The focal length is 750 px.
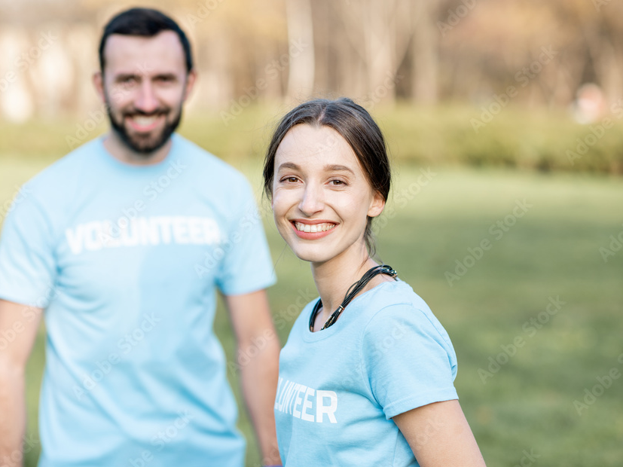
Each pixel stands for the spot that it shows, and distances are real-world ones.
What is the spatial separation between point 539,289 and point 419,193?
9291mm

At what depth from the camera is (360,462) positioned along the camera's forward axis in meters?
1.64

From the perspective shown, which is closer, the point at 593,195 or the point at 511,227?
the point at 511,227

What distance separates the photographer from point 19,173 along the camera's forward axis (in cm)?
2125

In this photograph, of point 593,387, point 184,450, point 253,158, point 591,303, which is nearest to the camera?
point 184,450

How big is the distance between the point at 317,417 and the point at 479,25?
135 feet

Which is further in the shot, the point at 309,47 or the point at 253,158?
the point at 309,47

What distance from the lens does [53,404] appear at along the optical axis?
262 cm

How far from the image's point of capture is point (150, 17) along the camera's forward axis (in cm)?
281

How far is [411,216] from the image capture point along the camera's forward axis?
14.8 m

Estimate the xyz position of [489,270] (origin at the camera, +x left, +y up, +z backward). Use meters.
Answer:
(-2.43, -0.50, -10.25)

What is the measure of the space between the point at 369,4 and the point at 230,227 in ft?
138

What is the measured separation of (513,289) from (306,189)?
7810mm

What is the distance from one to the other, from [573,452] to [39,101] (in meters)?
44.1

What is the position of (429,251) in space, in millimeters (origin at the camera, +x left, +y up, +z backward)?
(-1777, -277, -11245)

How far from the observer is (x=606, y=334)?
7.28 meters

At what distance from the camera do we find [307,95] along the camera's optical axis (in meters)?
2.26

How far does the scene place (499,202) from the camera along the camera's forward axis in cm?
1618

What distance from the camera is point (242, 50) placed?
48.8 metres

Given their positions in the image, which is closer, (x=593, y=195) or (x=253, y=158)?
(x=593, y=195)

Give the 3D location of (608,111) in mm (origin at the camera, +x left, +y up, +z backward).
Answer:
(-12628, 5209, -31880)

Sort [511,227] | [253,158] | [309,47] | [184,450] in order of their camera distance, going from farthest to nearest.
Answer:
1. [309,47]
2. [253,158]
3. [511,227]
4. [184,450]

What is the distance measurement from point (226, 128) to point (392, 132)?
18.8 ft
